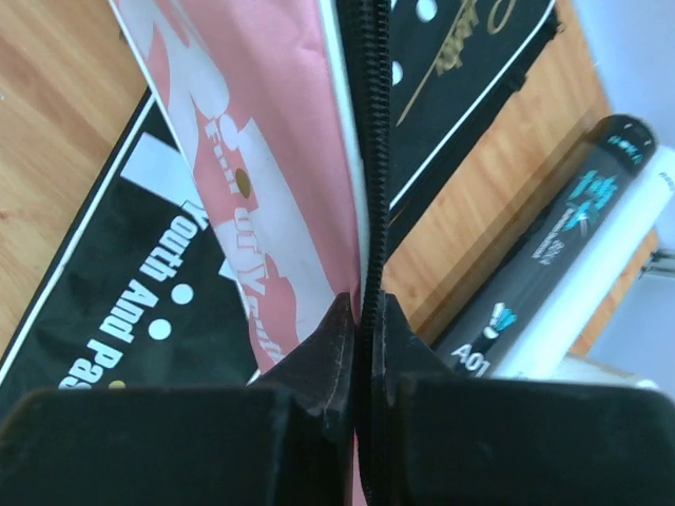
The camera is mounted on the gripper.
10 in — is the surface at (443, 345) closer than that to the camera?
No.

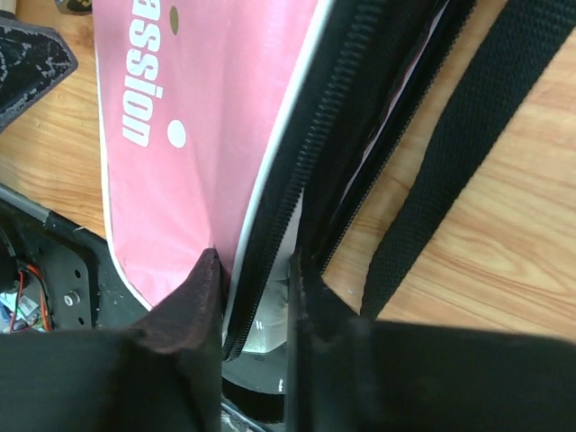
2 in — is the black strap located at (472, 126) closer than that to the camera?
No.

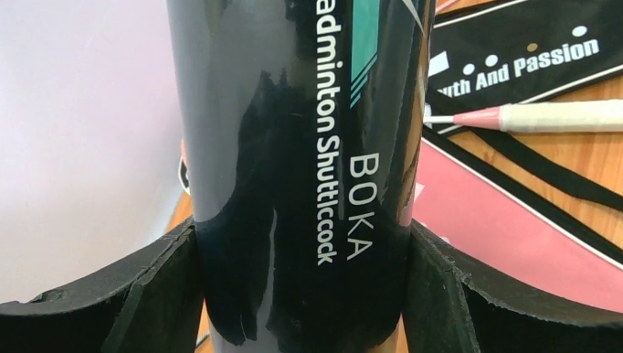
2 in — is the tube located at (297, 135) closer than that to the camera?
No.

